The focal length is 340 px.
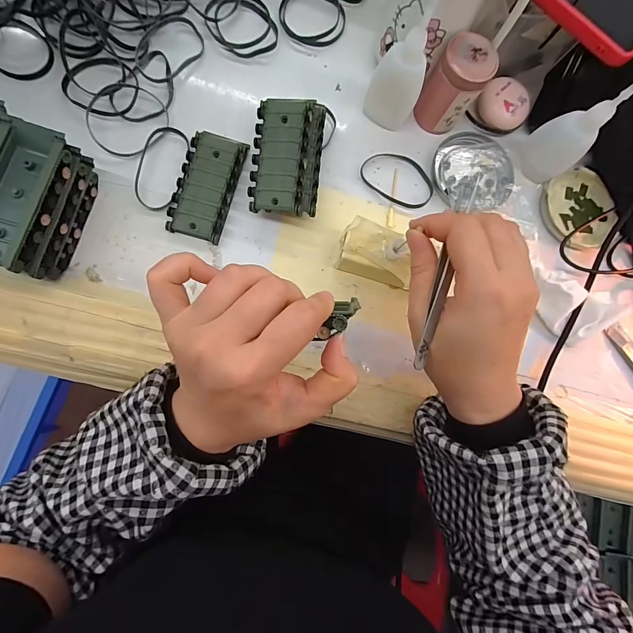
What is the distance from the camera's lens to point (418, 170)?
31.8 cm

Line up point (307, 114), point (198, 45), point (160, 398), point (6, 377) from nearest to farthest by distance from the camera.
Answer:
point (160, 398) < point (307, 114) < point (198, 45) < point (6, 377)

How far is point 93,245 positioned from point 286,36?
0.861ft

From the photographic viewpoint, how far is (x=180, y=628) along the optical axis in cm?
34.2

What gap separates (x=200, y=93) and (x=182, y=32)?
0.062 m

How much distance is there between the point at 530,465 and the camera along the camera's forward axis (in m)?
0.195

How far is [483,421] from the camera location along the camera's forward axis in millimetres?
211

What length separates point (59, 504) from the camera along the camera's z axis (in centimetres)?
21.6

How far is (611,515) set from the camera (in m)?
0.466

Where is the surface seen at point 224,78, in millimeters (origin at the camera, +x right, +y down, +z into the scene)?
(-84, -218, 305)

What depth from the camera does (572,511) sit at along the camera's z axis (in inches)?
9.48

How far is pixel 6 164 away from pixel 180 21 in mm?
200

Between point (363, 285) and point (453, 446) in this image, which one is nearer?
point (453, 446)

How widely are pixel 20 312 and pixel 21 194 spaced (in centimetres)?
8.7

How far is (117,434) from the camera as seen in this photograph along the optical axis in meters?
0.215

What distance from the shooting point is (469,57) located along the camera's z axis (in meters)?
0.266

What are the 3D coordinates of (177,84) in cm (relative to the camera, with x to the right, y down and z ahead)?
(-12.3, -20.6, 29.7)

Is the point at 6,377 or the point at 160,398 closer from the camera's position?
the point at 160,398

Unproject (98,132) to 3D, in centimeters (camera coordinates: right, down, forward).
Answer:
(-18.2, -15.4, 27.8)

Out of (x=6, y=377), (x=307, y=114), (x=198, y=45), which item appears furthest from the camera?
(x=6, y=377)

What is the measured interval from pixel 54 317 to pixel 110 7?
276mm

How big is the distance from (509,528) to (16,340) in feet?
1.233
